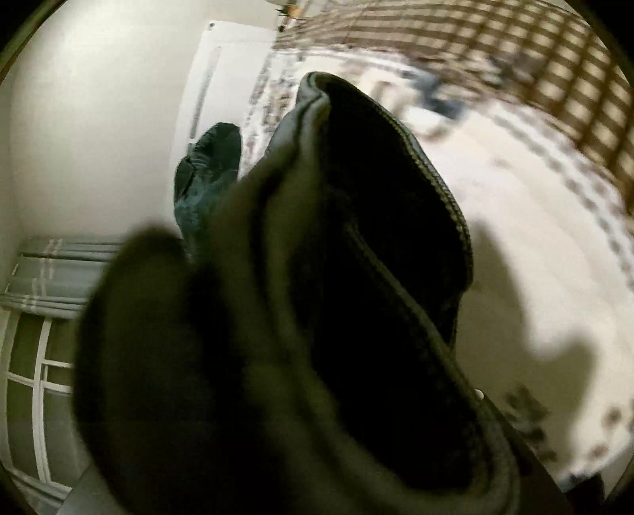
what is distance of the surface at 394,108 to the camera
24.7 cm
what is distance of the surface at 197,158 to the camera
163.4 cm
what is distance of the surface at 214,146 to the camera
167.1 cm
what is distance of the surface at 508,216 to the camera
14.9 cm
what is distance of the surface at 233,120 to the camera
188.3 cm
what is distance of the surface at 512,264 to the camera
15.0 cm
